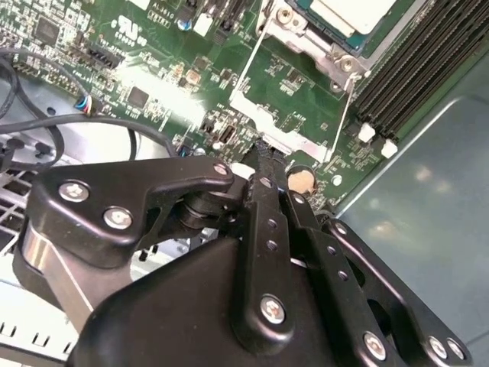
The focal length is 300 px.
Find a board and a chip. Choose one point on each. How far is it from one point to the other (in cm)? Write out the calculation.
Board: at (284, 82), depth: about 18.6 cm
Chip: at (138, 97), depth: about 18.9 cm
Gap across the image: about 9.1 cm
Depth gap = 18.9 - 18.6 = 0.3 cm
Straight-line distance = sqrt(gap across the image^2 + depth gap^2) = sqrt(9.1^2 + 0.3^2) = 9.1 cm
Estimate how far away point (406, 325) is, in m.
0.088
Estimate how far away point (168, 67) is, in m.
0.181
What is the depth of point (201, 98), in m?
0.190
